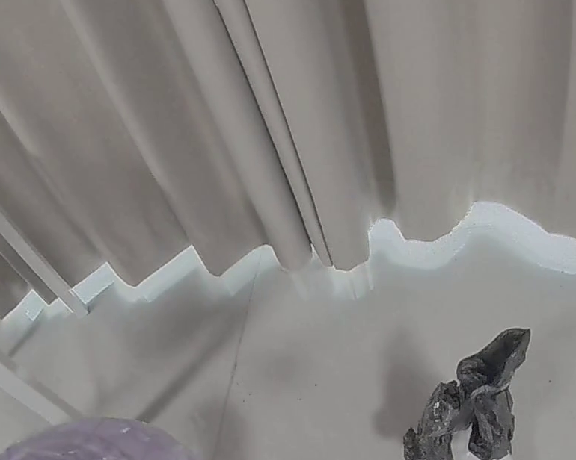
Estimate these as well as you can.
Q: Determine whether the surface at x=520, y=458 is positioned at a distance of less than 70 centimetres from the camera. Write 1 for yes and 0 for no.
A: 1
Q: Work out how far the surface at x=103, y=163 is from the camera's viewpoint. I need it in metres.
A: Somewhere near 0.63 metres.
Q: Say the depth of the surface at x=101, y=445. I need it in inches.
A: Roughly 9 inches.
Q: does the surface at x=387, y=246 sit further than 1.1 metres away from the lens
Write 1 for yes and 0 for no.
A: 0
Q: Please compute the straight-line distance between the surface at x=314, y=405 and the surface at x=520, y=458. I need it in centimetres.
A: ~25 centimetres
